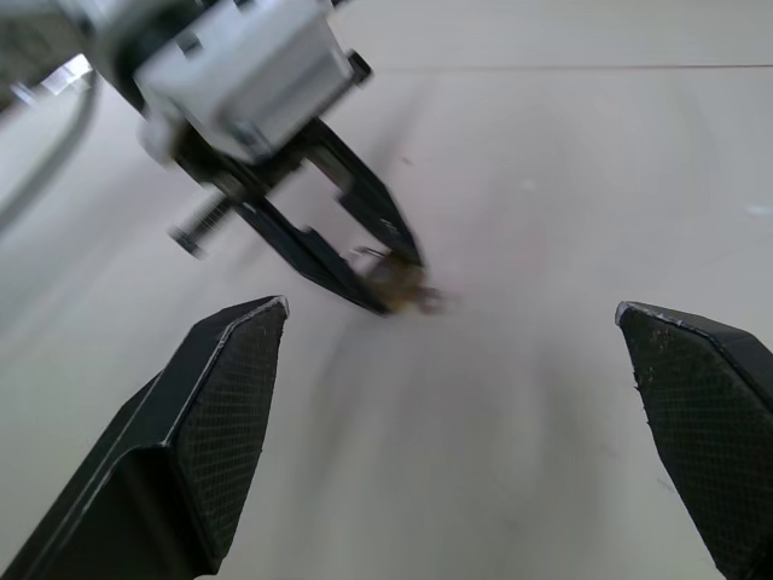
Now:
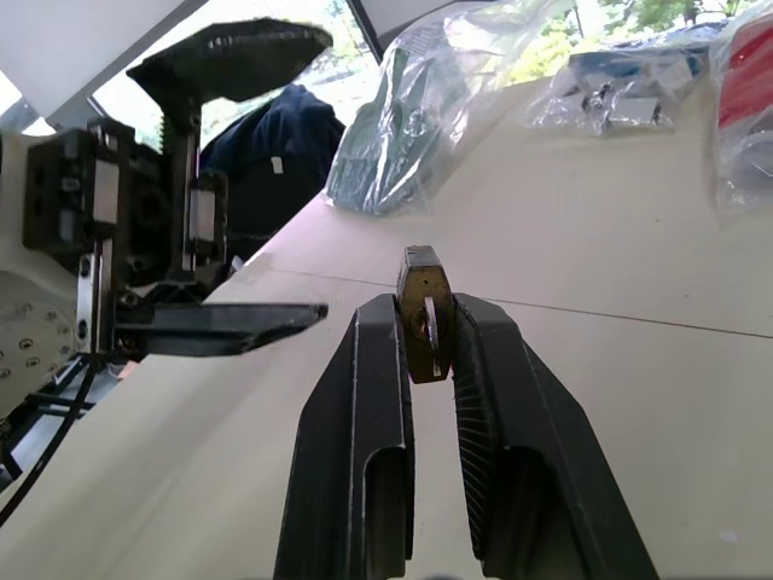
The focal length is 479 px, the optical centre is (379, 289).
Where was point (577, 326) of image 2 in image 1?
[393, 100]
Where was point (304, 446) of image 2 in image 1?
on the gripper
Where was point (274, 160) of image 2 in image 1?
out of view
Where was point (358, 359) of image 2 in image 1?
on the gripper
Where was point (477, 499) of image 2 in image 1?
on the gripper
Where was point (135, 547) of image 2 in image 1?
out of view
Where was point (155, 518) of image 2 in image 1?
out of view
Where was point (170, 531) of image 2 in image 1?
out of view
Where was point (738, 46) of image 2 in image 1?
out of view
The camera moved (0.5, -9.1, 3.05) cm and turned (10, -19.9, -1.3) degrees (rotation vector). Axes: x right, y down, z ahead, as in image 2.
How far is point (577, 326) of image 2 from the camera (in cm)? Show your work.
Match in image 1: (393, 100)
Lens distortion: small
Corrected for the turn = (393, 100) rotated by (-10, 19.9, 1.3) degrees = (567, 184)
Disparity in y = 184 - 326 = -142 px
Pixels from centre = 184 - 289 = -105 px
Depth = (focal length * move down - pixels from centre * move ahead) / disparity = (479 * (-9.1) - (-105) * 3.05) / (-142) = (-4358.9 - (-320.25)) / (-142) = -4038.65 / (-142) = 28.4 cm
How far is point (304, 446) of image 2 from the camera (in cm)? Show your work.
Match in image 1: it moves with the camera, so can't triangulate
Depth by eye ~ 6.2 cm
